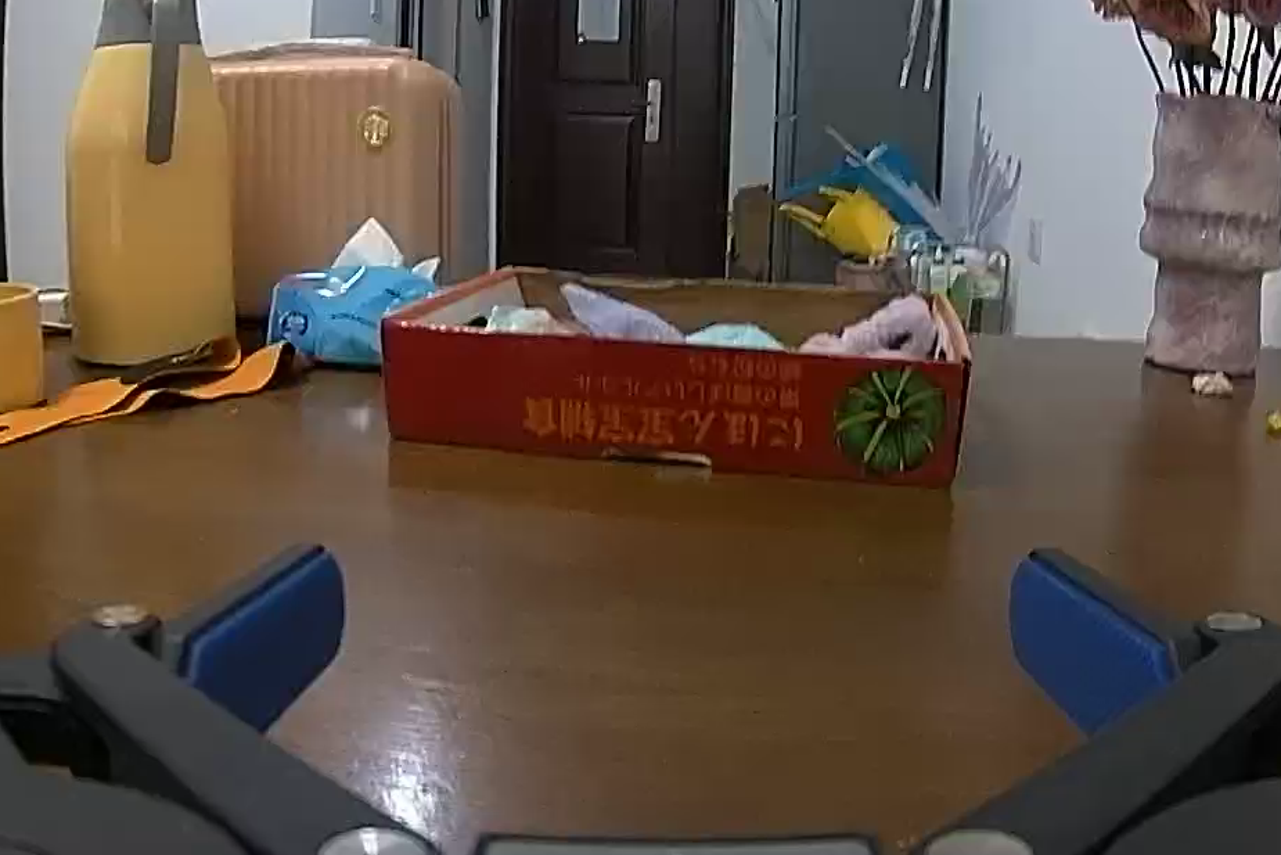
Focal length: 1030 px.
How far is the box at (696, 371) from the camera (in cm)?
57.7
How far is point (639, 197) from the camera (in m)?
5.244
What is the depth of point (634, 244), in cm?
527.9
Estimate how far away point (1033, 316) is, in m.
2.173
